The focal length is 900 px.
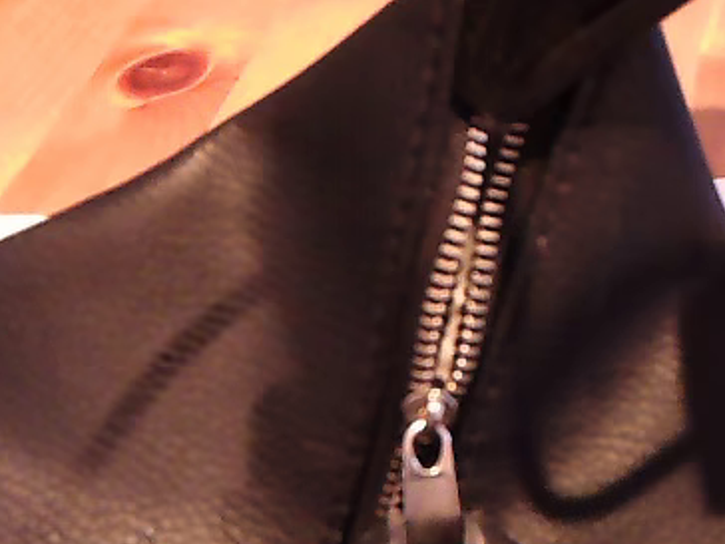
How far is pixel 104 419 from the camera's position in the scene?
0.131 m

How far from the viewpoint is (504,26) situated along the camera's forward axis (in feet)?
0.388

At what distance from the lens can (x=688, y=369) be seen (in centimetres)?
13.3

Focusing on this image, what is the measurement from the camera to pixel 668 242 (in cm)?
13.5

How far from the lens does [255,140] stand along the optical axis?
13.9 centimetres

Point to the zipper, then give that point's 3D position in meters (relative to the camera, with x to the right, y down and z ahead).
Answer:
[469, 256], at (0.015, -0.002, 0.127)

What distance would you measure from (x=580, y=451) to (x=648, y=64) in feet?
0.187

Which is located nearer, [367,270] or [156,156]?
[367,270]

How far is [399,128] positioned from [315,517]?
0.056m

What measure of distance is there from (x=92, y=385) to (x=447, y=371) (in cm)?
5.2

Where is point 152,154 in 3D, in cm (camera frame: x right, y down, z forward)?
(-6.6, -3.7, 29.1)

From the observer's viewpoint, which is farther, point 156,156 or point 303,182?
point 156,156

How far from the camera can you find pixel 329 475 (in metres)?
0.126

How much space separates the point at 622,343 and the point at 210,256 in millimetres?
63

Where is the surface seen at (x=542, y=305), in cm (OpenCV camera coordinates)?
(2.6, 0.5, 12.8)

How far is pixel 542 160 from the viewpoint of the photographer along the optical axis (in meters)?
0.127

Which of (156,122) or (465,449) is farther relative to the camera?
(156,122)

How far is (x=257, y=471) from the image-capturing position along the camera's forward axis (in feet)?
0.415
